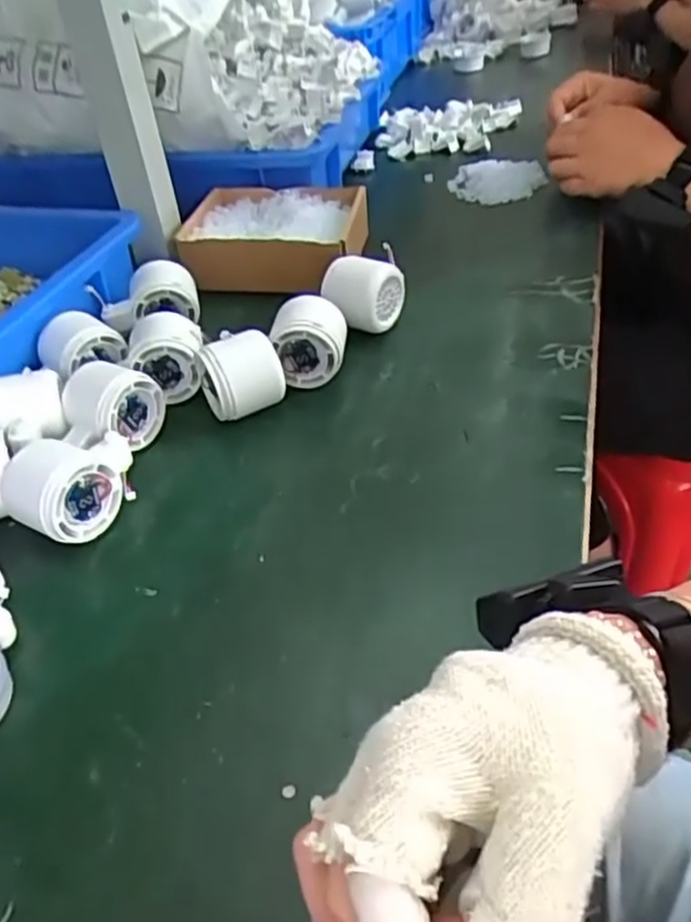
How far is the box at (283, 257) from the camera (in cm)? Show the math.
Opposite edges: (174, 240), (369, 236)
True span ≈ 19.6 cm
Span in pixels = √((369 - 174)² + (240 - 236)²) = 195 px
Focal length ≈ 720 px
Distance = focal length × true span / span in pixels = 720 × 19.6 / 195 = 72.4 cm
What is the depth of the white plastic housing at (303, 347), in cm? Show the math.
Opposite edges: (307, 294), (307, 389)
True span ≈ 7.5 cm
Span in pixels = 389 - 294 = 95 px
Distance = focal length × true span / span in pixels = 720 × 7.5 / 95 = 56.8 cm
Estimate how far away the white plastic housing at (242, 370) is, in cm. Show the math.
Opposite edges: (203, 392), (279, 359)
True span ≈ 6.3 cm
Span in pixels = √((279 - 203)² + (392 - 359)²) = 83 px
Distance = focal length × true span / span in pixels = 720 × 6.3 / 83 = 54.7 cm
